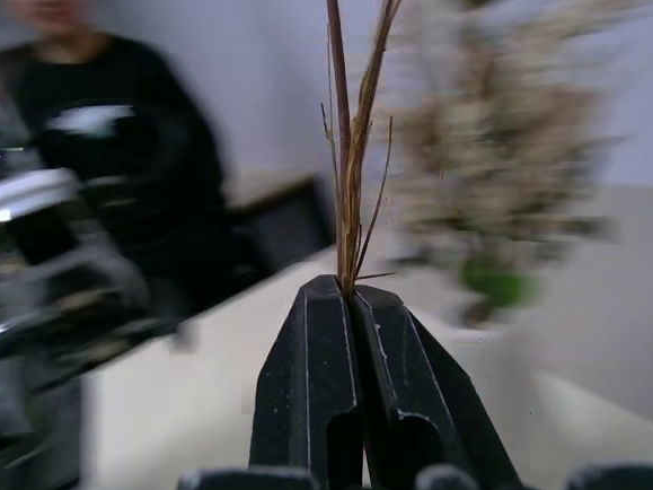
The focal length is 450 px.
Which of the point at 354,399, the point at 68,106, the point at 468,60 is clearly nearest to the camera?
the point at 354,399

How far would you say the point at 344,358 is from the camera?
6.7 centimetres

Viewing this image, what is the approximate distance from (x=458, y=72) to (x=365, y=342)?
6.52 inches

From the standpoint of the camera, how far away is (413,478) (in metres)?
0.06

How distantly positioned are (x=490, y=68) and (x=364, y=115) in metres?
0.13

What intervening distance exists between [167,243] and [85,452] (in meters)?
0.55

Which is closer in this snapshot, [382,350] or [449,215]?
[382,350]

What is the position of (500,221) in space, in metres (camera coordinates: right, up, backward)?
(0.087, 0.012, -0.228)

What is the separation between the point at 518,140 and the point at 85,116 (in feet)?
3.06

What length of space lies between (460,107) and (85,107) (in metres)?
0.92

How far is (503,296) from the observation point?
9.80 inches

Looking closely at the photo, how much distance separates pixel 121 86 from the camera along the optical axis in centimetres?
92.0

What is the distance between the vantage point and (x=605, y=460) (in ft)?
0.96

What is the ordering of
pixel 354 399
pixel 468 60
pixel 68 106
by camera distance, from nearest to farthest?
pixel 354 399 < pixel 468 60 < pixel 68 106

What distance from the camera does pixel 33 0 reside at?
85.6cm

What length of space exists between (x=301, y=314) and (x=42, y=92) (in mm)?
1050

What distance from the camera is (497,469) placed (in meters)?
0.06

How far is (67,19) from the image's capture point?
87.8 centimetres

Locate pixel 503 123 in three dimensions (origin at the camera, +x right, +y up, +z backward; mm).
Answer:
(80, 55, -205)

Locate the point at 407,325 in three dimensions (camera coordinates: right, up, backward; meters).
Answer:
(0.013, -0.013, -0.075)

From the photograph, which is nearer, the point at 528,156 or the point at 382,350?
the point at 382,350

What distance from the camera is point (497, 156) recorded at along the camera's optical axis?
21.2cm

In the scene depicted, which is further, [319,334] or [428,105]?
[428,105]
